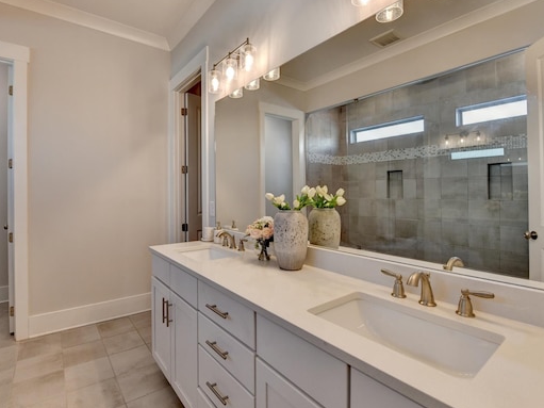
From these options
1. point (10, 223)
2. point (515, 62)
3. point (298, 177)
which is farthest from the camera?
point (10, 223)

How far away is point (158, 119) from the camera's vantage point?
285 cm

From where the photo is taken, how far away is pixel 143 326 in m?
2.51

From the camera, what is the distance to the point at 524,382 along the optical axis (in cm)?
58

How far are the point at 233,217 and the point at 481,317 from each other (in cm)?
147

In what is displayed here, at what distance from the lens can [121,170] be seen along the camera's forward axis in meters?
2.66

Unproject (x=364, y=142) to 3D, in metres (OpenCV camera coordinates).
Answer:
(0.39, -0.27, 1.27)

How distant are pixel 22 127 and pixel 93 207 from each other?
84 cm

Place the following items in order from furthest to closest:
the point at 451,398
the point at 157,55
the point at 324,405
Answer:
the point at 157,55 → the point at 324,405 → the point at 451,398

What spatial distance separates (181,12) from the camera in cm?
243

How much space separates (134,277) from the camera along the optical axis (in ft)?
9.13

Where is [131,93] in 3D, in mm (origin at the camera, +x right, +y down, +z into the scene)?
(-1401, -1099, 2687)

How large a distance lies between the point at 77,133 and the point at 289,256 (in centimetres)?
230

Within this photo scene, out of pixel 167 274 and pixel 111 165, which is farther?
pixel 111 165

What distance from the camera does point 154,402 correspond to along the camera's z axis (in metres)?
1.61

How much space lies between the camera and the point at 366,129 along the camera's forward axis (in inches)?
49.8

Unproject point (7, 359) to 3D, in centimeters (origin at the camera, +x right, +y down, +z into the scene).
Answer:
(-188, 110, 190)

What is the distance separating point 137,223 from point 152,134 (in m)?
0.92

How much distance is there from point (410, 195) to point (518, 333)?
519 millimetres

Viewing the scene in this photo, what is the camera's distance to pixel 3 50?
6.71 ft

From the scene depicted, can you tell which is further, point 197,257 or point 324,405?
point 197,257

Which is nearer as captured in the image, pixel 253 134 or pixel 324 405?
pixel 324 405

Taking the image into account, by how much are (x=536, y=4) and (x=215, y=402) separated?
5.59 ft
